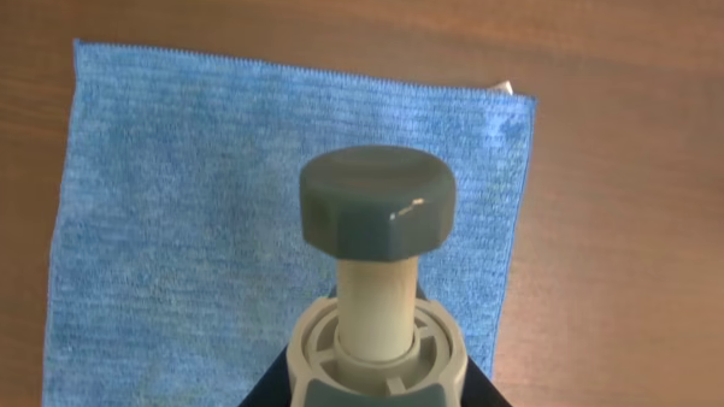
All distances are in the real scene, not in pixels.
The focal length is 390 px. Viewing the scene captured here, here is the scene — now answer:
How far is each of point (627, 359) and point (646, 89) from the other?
0.191 meters

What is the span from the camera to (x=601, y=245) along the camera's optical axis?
0.271 metres

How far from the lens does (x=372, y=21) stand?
258 mm

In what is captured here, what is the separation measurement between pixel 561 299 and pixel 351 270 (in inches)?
10.01

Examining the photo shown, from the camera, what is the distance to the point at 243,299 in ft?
0.833

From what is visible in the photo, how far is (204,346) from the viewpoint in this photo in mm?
253

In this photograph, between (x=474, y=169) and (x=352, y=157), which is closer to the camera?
(x=352, y=157)

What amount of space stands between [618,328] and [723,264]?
0.294 ft

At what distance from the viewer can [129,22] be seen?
247 mm

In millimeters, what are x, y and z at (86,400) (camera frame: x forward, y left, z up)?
(249, 179, -128)

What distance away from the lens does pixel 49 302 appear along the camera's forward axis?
0.247m

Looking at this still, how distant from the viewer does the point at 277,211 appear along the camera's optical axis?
0.832 feet

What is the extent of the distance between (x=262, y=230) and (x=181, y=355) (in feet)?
0.320

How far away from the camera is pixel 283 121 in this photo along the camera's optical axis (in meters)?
0.252

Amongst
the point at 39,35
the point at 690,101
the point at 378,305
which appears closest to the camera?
the point at 378,305

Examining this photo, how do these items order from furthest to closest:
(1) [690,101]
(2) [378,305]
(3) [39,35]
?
(1) [690,101], (3) [39,35], (2) [378,305]

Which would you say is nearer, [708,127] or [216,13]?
[216,13]

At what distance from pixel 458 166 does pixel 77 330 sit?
0.882 ft

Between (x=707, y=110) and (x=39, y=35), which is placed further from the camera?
(x=707, y=110)

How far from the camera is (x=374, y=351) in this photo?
0.233 ft

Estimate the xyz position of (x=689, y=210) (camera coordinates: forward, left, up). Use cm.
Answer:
(27.5, -23.3, -0.5)

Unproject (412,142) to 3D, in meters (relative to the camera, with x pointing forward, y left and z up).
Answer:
(0.258, -0.033, 0.040)

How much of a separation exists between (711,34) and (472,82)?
17.3 centimetres
